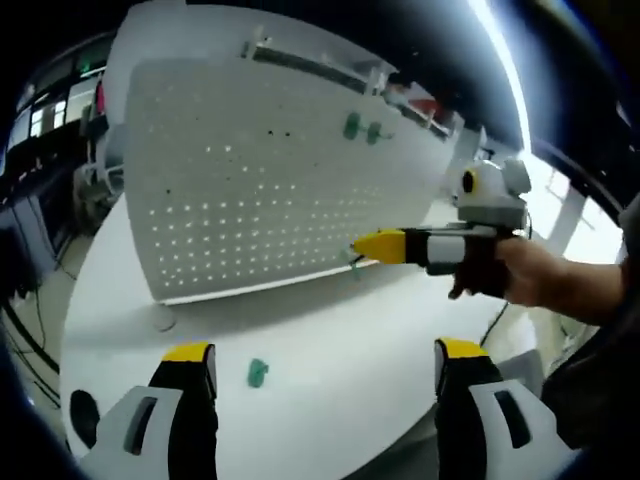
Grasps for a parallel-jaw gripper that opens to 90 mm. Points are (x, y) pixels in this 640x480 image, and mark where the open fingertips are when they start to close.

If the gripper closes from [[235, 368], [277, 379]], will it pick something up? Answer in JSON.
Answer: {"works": true}

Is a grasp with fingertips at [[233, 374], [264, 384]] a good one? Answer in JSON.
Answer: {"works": false, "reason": "slips"}

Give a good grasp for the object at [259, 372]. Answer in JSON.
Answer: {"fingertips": [[242, 367], [271, 377]]}

